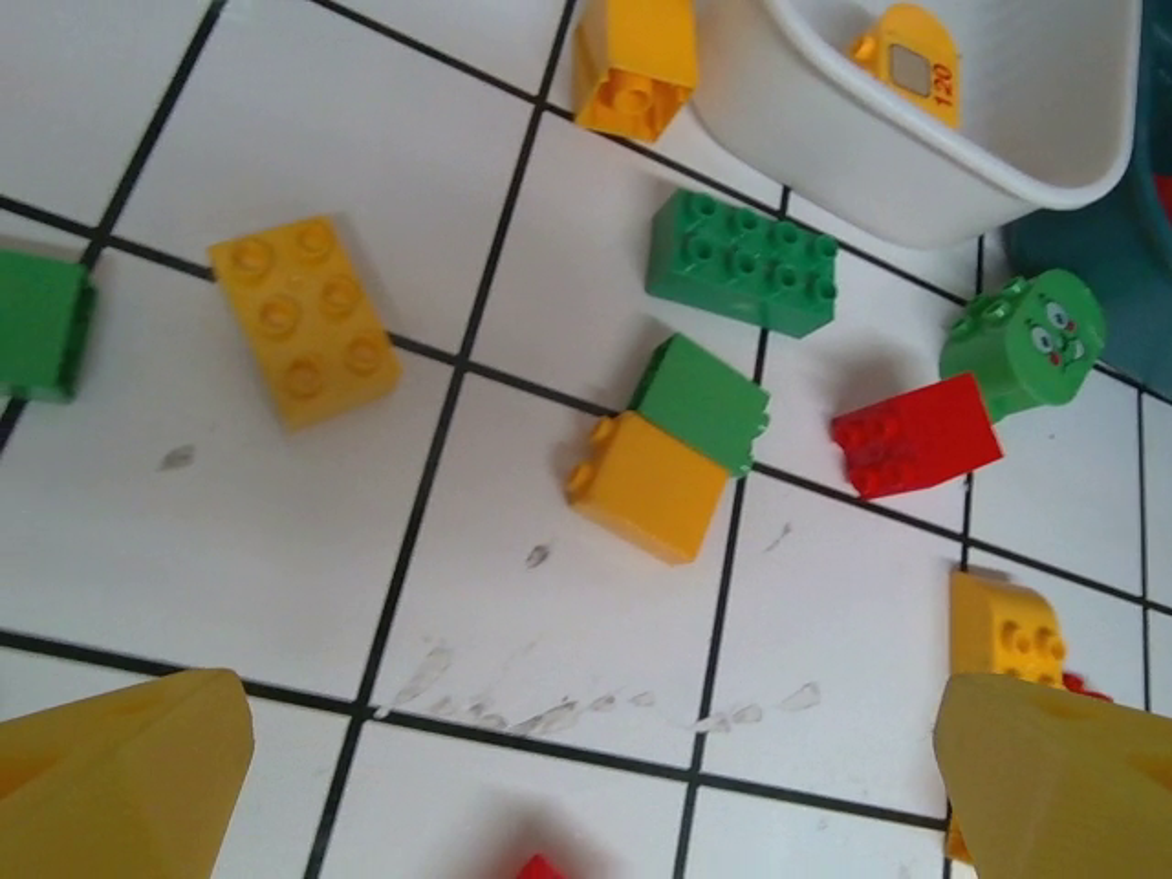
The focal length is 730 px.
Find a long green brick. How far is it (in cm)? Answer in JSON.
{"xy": [46, 293], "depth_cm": 16.7}
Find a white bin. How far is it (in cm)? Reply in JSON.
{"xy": [1048, 65], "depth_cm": 30.0}
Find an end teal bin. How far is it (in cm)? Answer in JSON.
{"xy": [1112, 242], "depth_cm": 26.9}
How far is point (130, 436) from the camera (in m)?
0.181
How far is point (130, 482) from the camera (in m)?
0.179
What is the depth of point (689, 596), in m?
0.227
